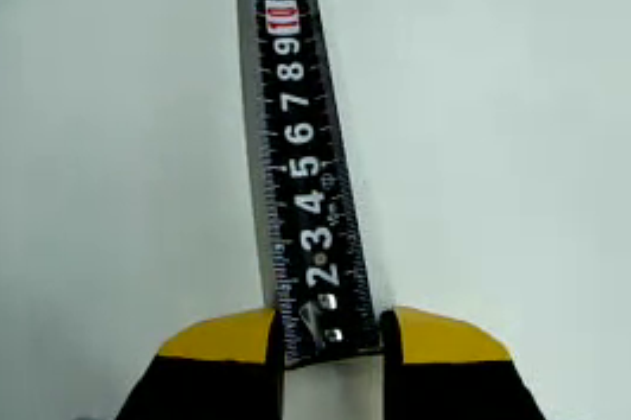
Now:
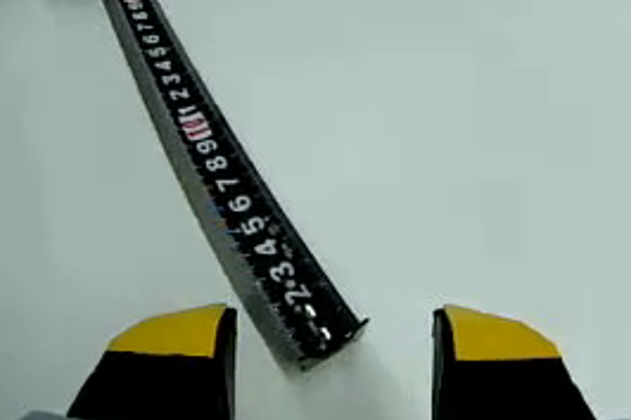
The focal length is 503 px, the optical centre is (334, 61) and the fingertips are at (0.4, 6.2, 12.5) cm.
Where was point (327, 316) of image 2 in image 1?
[345, 314]
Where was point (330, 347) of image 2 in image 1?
[331, 354]
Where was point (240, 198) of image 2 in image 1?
[302, 126]
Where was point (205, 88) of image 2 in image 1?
out of view
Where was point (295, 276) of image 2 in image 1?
[329, 250]
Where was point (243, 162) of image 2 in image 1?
[322, 80]
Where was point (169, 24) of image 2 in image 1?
out of view
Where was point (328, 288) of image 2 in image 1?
[360, 279]
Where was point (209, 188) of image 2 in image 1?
[269, 102]
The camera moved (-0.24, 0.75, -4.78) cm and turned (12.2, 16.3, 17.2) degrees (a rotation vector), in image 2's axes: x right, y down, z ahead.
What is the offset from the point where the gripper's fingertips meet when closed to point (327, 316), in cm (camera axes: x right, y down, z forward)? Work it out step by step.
Match in image 1: (345, 314)
Lens distortion: noticeable, but triangulation still works here
Corrected for the turn = (345, 314) rotated by (-12.2, -16.3, -17.2) degrees = (298, 476)
Disparity in y = 476 - 316 = 160 px
Pixels from centre = 476 - 61 = 415 px
Depth = (focal length × move down - pixels from centre × move ahead) / disparity = (503 × 0.75 - 415 × (-4.78)) / 160 = (377.25 - (-1983.7)) / 160 = 2360.95 / 160 = 14.8 cm
Right of the camera ≈ -0.2 cm
Down from the camera ≈ 8.2 cm
From the fingertips = (right, down, depth) - fingertips = (-0.2, 8.2, 14.8) - (0.4, 6.2, 12.5) = (-0.6, 2.0, 2.3) cm
Between the fingers? no
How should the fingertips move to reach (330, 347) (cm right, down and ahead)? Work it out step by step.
Match in image 1: (331, 354)
Lens distortion: noticeable, but triangulation still works here
Corrected for the turn = (331, 354) rotated by (-12.2, -16.3, -17.2) degrees = (297, 535)
Disparity in y = 535 - 347 = 188 px
Pixels from centre = 535 - 61 = 474 px
Depth = (focal length × move down - pixels from centre × move ahead) / disparity = (503 × 0.75 - 474 × (-4.78)) / 188 = (377.25 - (-2265.72)) / 188 = 2642.97 / 188 = 14.1 cm
Right of the camera ≈ -0.1 cm
Down from the camera ≈ 9.0 cm
From the fingertips = (right, down, depth) - fingertips = (-0.1, 9.0, 14.1) - (0.4, 6.2, 12.5) = (-0.5, 2.8, 1.6) cm
Between the fingers? no
